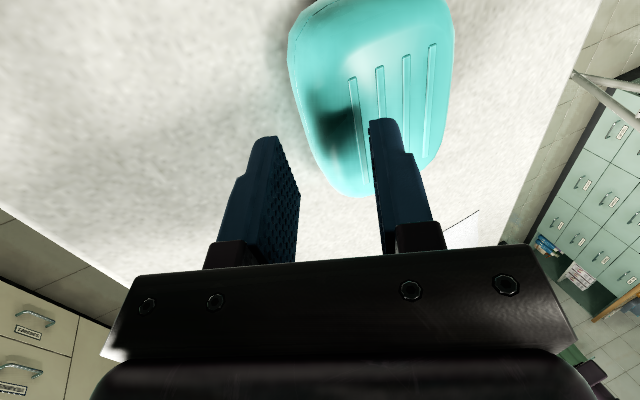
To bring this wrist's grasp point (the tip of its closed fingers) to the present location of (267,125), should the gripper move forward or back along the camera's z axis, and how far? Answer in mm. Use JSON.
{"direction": "forward", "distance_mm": 34}

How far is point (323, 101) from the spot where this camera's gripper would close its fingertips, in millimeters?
26

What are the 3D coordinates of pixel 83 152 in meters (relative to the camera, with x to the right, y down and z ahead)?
(-0.110, -0.022, 0.138)

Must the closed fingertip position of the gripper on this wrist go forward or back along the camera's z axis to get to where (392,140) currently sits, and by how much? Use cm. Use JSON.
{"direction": "back", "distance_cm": 2.9}

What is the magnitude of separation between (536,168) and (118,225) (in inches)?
104.37

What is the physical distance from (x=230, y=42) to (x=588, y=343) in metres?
3.618

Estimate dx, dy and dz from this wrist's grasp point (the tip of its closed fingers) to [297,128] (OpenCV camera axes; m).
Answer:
(-0.018, -0.025, 0.043)

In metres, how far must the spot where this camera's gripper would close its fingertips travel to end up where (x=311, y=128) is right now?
0.021

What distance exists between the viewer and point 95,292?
1.372m

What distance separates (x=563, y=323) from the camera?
5.1 centimetres

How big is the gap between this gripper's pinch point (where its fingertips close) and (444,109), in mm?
64

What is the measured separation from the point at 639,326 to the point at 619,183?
156.3cm

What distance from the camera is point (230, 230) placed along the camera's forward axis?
9.0 cm

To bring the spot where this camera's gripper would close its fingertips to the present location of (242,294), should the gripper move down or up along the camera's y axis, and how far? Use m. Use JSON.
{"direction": "down", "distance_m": 0.038}

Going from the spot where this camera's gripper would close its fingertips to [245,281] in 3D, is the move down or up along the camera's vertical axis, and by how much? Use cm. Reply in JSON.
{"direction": "down", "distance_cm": 3.6}

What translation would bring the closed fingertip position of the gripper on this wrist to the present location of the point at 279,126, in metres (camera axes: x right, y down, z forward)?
(-0.027, -0.025, 0.037)

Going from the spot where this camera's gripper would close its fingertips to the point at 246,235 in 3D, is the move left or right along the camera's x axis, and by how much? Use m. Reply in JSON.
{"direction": "left", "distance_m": 0.026}

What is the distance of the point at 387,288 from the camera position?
6.2cm

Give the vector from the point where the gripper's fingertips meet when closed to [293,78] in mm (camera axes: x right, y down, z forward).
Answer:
(-16, -38, 3)

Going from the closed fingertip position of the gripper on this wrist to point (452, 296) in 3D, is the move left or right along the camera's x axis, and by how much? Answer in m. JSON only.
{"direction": "right", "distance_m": 0.021}
